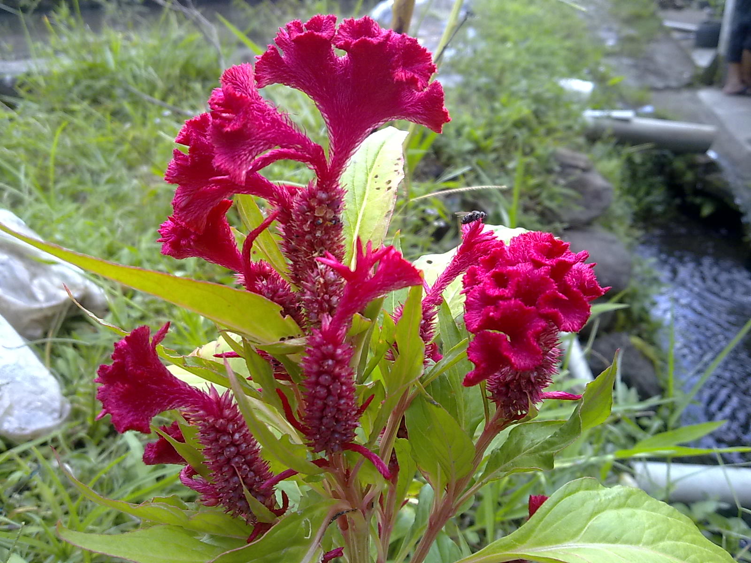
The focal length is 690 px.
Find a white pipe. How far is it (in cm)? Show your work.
Pixel: (653, 132)
Opposite edges: (587, 123), (713, 140)
Apparent size = √((713 - 587)² + (140 - 123)²) = 127 px
Physical size ≈ 49.6 cm
Distance from the camera = focal length × physical size / apparent size = 690 × 49.6 / 127 = 269.5 cm
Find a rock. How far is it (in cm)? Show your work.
Pixel: (581, 189)
Opposite edges: (571, 150), (590, 222)
Apparent size = √((590 - 571)² + (222 - 150)²) = 74 px
Physical size ≈ 23.1 cm
Distance from the camera = focal length × physical size / apparent size = 690 × 23.1 / 74 = 215.4 cm
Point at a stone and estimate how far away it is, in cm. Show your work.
Pixel: (629, 363)
Opposite edges: (595, 338), (662, 391)
Apparent size = √((662 - 595)² + (391 - 338)²) = 85 px
Physical size ≈ 22.1 cm
Distance from the camera = focal length × physical size / apparent size = 690 × 22.1 / 85 = 179.4 cm
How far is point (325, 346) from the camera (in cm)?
55.8
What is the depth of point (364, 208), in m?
0.696
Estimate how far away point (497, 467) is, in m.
0.670
